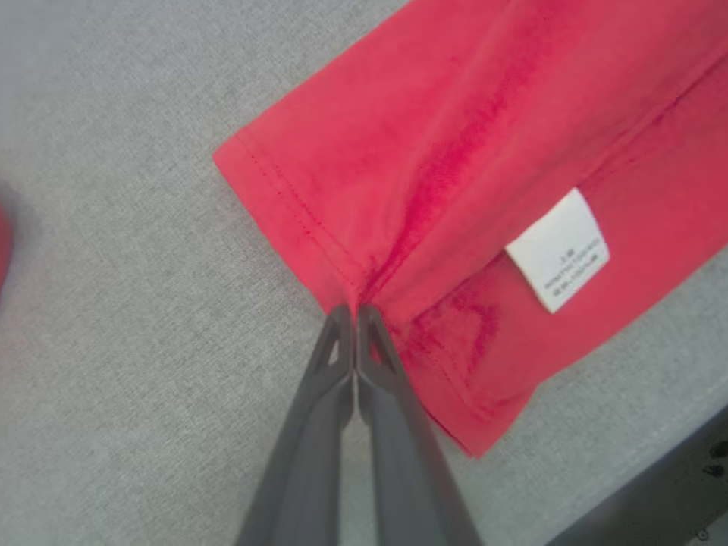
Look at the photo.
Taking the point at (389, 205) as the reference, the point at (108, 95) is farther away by 6.0 cm.
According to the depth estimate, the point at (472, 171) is 11.8 cm from the camera.
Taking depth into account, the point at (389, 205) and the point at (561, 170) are 5.2 cm apart.
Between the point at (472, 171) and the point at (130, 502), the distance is 17.8 cm.
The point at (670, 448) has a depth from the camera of 12.3 cm.
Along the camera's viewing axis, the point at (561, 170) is 11.1 cm out.
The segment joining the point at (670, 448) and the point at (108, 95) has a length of 27.7 cm.
